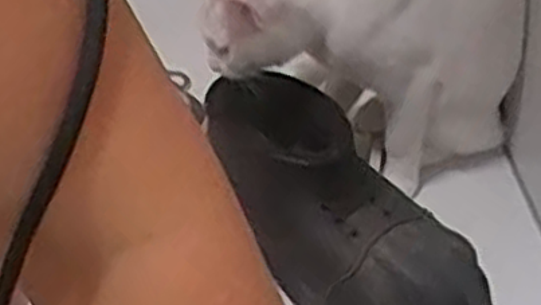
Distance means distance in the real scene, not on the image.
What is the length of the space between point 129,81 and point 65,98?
0.021 metres

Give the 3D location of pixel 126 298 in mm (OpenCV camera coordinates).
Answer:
(-39, 40, 254)

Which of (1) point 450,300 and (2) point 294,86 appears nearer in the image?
(1) point 450,300

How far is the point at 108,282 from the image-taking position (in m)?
0.254

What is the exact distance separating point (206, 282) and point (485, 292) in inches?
15.53

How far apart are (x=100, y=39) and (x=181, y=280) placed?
69 mm

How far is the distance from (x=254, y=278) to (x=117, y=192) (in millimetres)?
49

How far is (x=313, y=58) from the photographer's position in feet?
2.289

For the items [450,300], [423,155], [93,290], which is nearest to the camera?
[93,290]

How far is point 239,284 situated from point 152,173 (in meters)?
0.040

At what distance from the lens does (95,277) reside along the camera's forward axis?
0.254 m

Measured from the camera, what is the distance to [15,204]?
247 mm

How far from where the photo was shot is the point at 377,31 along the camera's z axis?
2.085 feet

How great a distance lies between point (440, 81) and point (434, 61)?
0.054 feet

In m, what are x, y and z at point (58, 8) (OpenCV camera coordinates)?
(-0.054, -0.037, 0.239)

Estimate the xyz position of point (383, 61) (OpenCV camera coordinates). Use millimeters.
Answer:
(80, -64, 644)

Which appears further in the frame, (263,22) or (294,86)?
(294,86)

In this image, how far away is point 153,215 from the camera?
257 millimetres

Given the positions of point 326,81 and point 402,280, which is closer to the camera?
point 402,280

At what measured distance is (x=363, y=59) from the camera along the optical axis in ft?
2.126

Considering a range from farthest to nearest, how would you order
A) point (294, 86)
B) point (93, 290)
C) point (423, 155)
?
point (423, 155) > point (294, 86) > point (93, 290)

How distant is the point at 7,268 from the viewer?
0.254 metres

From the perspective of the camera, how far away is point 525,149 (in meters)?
0.903
